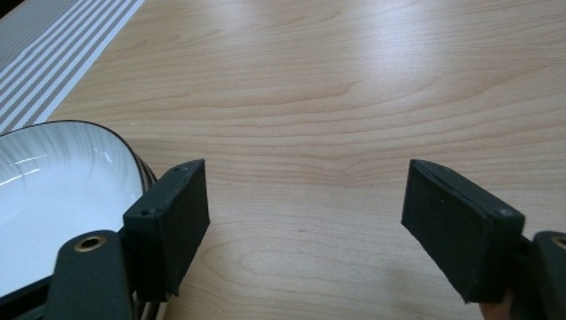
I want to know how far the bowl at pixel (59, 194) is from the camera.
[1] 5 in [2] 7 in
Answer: 2
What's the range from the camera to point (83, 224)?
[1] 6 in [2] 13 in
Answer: 1
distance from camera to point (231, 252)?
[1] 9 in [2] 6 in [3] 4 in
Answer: 2
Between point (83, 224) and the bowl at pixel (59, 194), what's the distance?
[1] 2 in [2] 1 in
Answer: 2
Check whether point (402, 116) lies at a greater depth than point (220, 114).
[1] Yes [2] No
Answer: 2
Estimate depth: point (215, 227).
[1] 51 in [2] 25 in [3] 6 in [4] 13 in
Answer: 3
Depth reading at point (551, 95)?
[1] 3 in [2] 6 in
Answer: 2
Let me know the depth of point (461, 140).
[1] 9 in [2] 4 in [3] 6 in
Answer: 3
